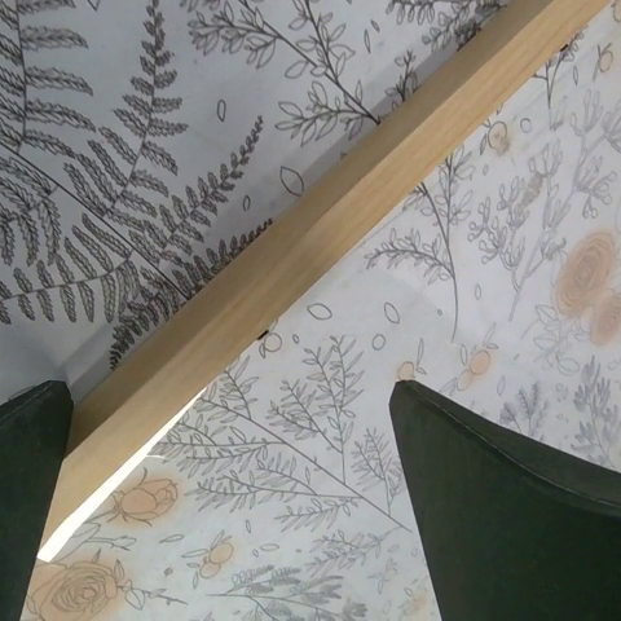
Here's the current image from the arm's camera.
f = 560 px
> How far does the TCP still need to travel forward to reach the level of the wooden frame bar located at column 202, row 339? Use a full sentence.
The remaining forward travel before the fingers are even with the wooden frame bar located at column 202, row 339 is 1.2 cm.
